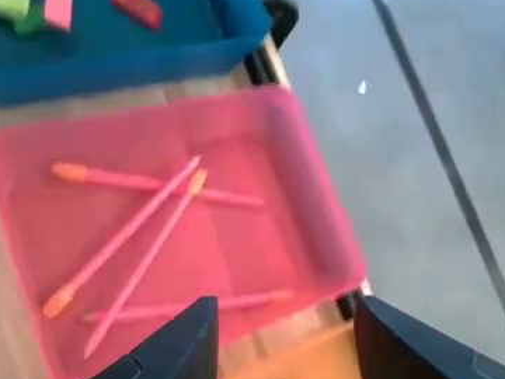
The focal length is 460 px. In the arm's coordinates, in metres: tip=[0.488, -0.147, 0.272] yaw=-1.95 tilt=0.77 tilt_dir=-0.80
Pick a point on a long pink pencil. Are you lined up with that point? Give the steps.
Long pink pencil: pixel (59, 299)
Going straight down, the gripper lands at: (130, 367)
Error right in the picture ≈ -0.058 m
Error up in the picture ≈ 0.047 m
Picture right, in the arm's axes = (cos(yaw), sin(yaw)) = (cos(-1.95), sin(-1.95)) = (-0.370, -0.929)
Picture up, in the arm's axes = (-sin(yaw), cos(yaw)) = (0.929, -0.370)
Move = error right × picture right + error up × picture up = -0.058 × (-0.370, -0.929) + 0.047 × (0.929, -0.370) = (0.065, 0.036) m
Goal = tip + move = (0.488, -0.147) + (0.065, 0.036) = (0.553, -0.111) m
Distance to move = √(0.065² + 0.036²) = 0.074 m
Lined up (within 0.02 m)? 0.074 ≥ 0.02, so no
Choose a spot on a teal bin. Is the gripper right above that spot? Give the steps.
Teal bin: pixel (192, 48)
Going straight down, the gripper lands at: (130, 367)
Error right in the picture ≈ 0.019 m
Error up in the picture ≈ 0.256 m
Picture right, in the arm's axes = (cos(yaw), sin(yaw)) = (cos(-1.95), sin(-1.95)) = (-0.370, -0.929)
Picture up, in the arm's axes = (-sin(yaw), cos(yaw)) = (0.929, -0.370)
Move = error right × picture right + error up × picture up = 0.019 × (-0.370, -0.929) + 0.256 × (0.929, -0.370) = (0.231, -0.112) m
Goal = tip + move = (0.488, -0.147) + (0.231, -0.112) = (0.719, -0.259) m
Distance to move = √(0.231² + (-0.112)²) = 0.257 m
Lined up (within 0.02 m)? 0.257 ≥ 0.02, so no
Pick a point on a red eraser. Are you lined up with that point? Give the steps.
Red eraser: pixel (139, 6)
Going straight down, the gripper lands at: (130, 367)
Error right in the picture ≈ -0.025 m
Error up in the picture ≈ 0.325 m
Picture right, in the arm's axes = (cos(yaw), sin(yaw)) = (cos(-1.95), sin(-1.95)) = (-0.370, -0.929)
Picture up, in the arm's axes = (-sin(yaw), cos(yaw)) = (0.929, -0.370)
Move = error right × picture right + error up × picture up = -0.025 × (-0.370, -0.929) + 0.325 × (0.929, -0.370) = (0.311, -0.097) m
Goal = tip + move = (0.488, -0.147) + (0.311, -0.097) = (0.799, -0.244) m
Distance to move = √(0.311² + (-0.097)²) = 0.326 m
Lined up (within 0.02 m)? 0.326 ≥ 0.02, so no
